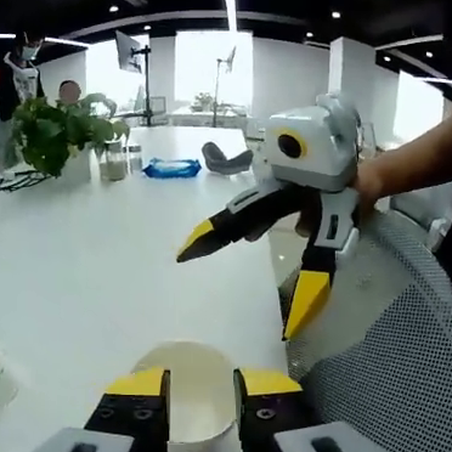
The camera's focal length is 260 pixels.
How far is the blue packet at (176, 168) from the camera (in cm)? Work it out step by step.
Physical size ≈ 18.0 cm
Endpoints: (143, 168), (201, 168)
Apparent size = 201 − 143 = 58 px
Distance from the camera = focal length × physical size / apparent size = 260 × 18.0 / 58 = 80.7 cm
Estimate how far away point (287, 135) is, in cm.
18.9
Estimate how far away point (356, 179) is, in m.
0.217
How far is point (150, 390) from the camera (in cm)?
9.0
